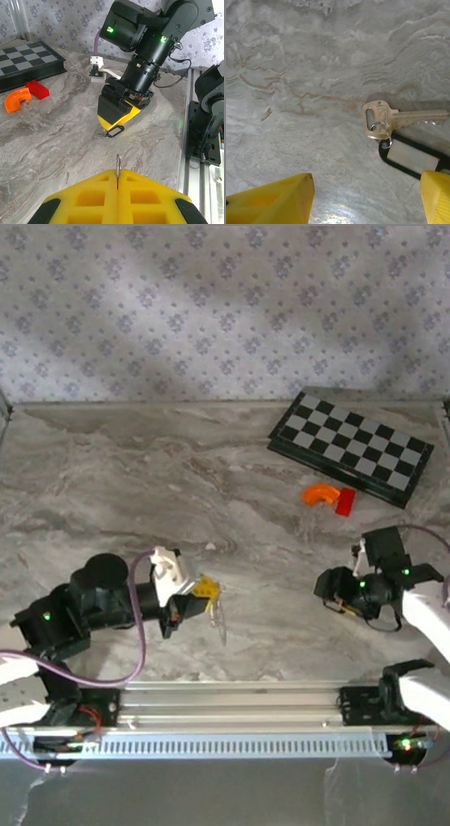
What is the remaining forward travel for the fingers to reach the brass key at (402, 119)? 1.1 inches
Measure the sideways offset of the brass key at (402, 119) from the jaws. Right by 0.9 inches
Straight-line distance, gripper fingertips to the black-framed tag at (417, 159)? 1.4 inches
